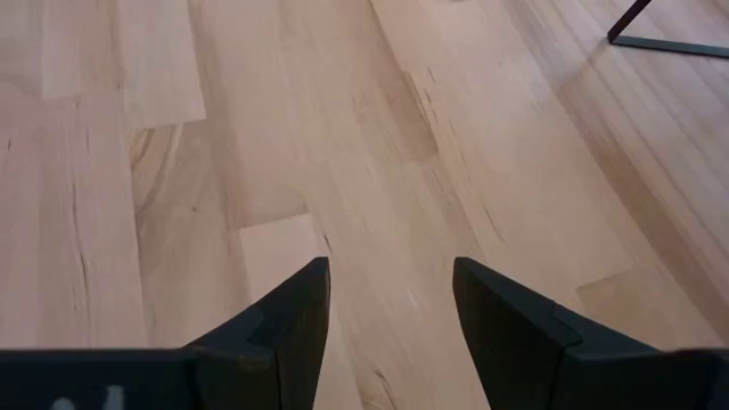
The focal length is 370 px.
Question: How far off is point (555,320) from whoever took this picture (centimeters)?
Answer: 6.8 cm.

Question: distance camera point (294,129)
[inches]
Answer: 9.3 in.

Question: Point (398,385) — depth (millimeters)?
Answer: 182 mm.

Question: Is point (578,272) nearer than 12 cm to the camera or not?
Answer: Nope.

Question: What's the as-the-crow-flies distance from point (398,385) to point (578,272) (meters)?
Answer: 0.127 m.

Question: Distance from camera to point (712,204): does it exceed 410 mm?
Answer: Nope.

